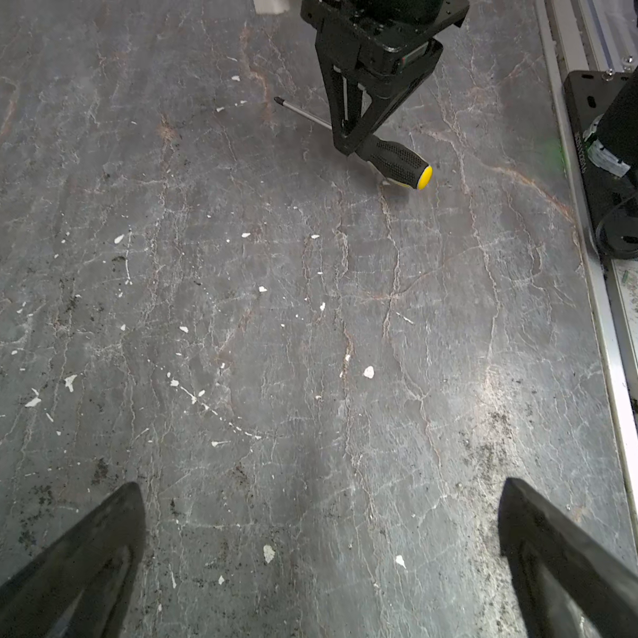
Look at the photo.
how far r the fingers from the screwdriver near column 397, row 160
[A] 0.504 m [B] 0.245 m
B
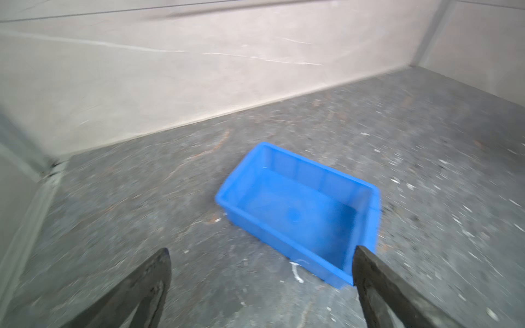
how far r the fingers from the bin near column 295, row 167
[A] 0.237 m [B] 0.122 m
A
